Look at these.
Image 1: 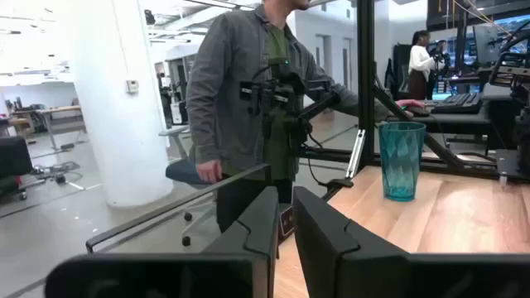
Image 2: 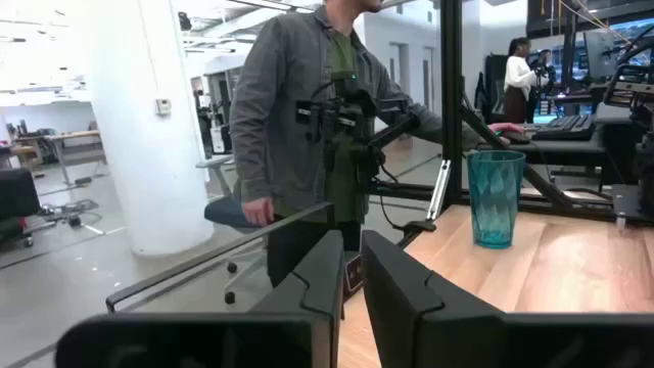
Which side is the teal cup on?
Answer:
right
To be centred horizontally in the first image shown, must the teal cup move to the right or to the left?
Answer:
left
